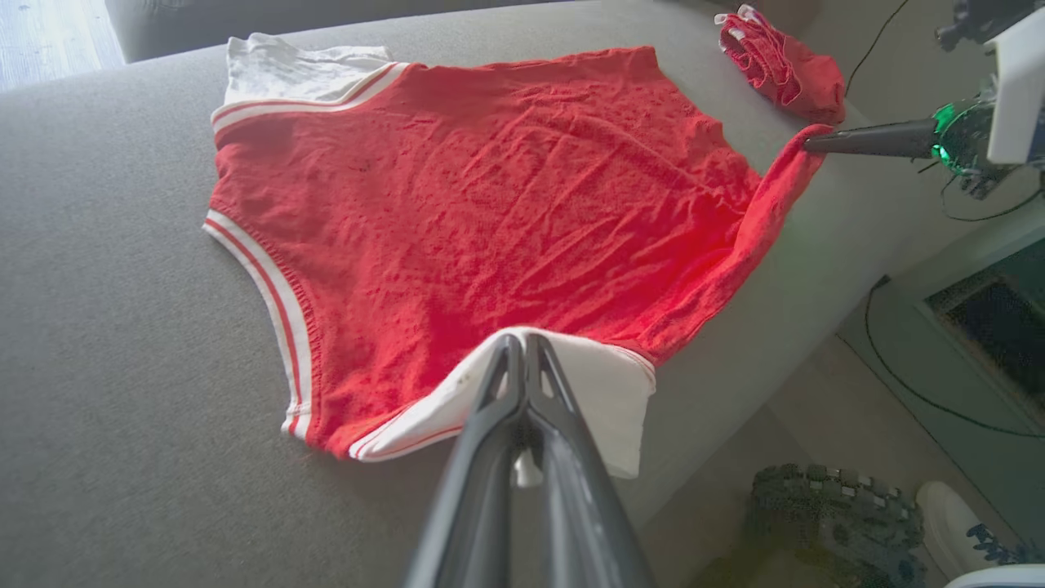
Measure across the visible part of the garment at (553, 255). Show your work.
True span ≈ 34.4 cm
Edge pixels: (213, 235), (751, 268)
Span in pixels = √((751 - 213)² + (268 - 235)²) = 539 px
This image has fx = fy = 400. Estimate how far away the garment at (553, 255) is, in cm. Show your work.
Distance = focal length · true span / span in pixels = 400 · 34.4 / 539 = 25.5 cm
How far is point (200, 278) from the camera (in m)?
0.22
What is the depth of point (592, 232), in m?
0.30
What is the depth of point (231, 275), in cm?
22.3
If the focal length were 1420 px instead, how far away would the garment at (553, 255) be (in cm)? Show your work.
Distance = focal length · true span / span in pixels = 1420 · 34.4 / 539 = 90.6 cm
